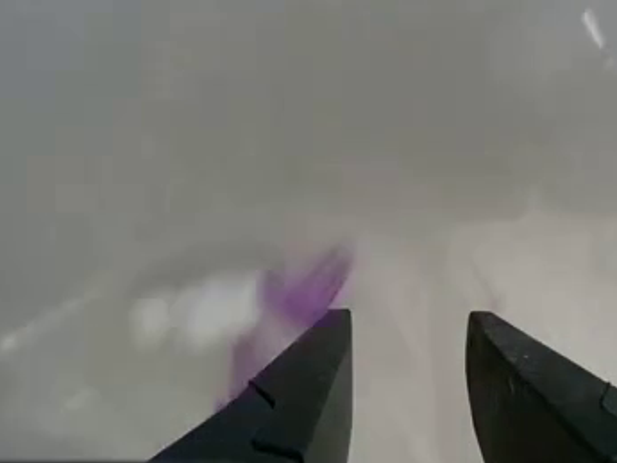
Input: Is the trinket at 278,306 at a distance of less than 1 inch from the tips of the gripper fingers?
Output: no
